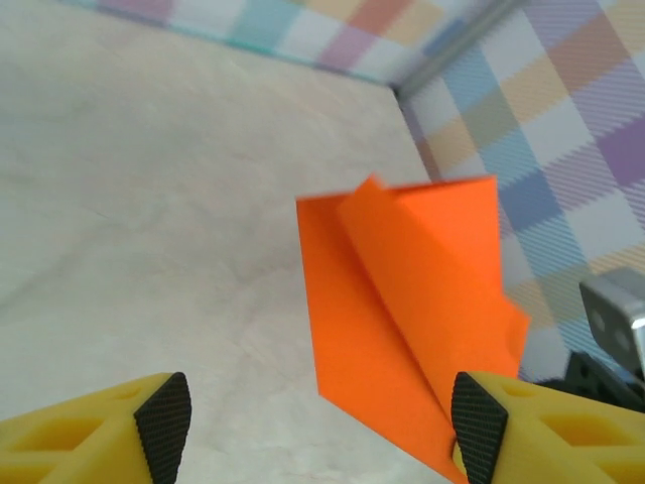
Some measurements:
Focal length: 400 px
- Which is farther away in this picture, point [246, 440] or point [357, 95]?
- Point [357, 95].
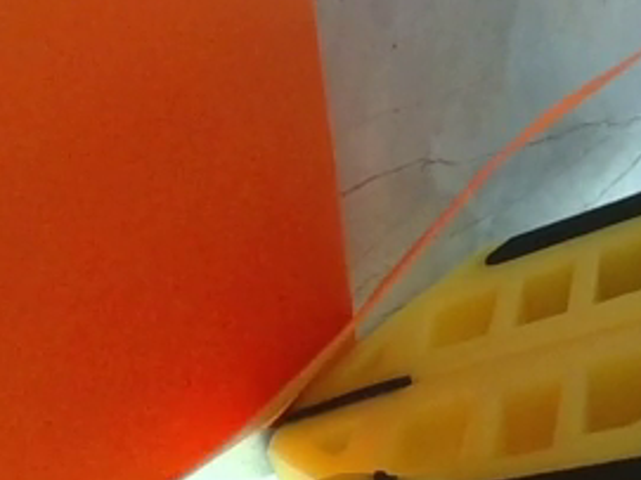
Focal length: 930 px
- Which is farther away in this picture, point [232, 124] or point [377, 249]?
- Point [377, 249].
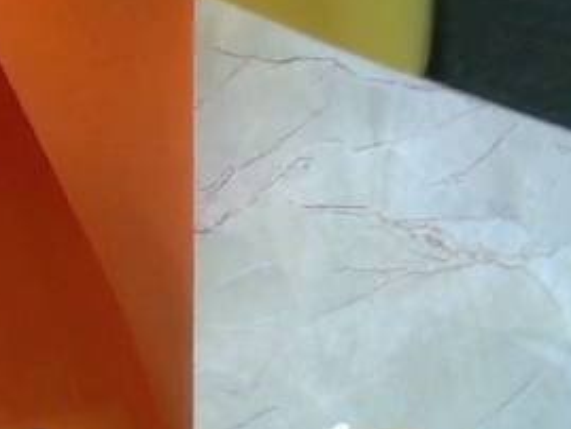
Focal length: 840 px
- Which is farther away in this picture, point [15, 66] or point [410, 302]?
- Point [410, 302].
